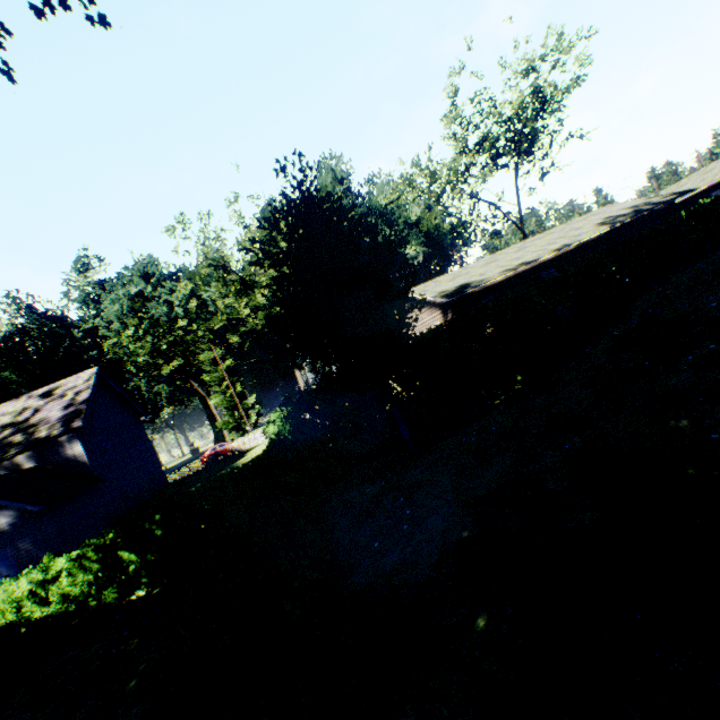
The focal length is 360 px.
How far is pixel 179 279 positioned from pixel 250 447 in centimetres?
4189

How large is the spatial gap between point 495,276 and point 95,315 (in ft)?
215

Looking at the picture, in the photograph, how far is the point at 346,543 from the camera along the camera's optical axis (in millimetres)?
7186

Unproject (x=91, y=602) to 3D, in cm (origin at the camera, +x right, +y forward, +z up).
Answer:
(-696, 937, -629)

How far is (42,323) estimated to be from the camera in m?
55.6

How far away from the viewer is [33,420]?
78.0 feet

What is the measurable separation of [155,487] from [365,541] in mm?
28718

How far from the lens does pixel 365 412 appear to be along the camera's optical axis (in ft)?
38.1

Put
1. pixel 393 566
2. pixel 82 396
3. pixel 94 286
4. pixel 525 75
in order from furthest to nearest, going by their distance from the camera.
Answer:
1. pixel 94 286
2. pixel 525 75
3. pixel 82 396
4. pixel 393 566

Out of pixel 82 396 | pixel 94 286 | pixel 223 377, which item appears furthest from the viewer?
pixel 94 286

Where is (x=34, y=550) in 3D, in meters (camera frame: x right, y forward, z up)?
(-15.54, 17.27, -9.10)

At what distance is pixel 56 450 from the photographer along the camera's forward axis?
2216cm

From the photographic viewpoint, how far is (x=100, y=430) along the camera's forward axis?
2514 cm

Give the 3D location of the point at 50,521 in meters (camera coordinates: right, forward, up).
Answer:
(-14.98, 17.50, -7.80)

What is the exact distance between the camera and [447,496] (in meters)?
7.22

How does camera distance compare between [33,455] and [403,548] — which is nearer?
[403,548]

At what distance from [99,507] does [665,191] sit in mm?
69024

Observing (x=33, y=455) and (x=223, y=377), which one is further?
(x=223, y=377)

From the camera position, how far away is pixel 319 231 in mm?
10094

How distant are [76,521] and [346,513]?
1859cm

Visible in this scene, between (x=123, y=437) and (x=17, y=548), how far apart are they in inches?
447

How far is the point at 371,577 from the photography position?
569 centimetres
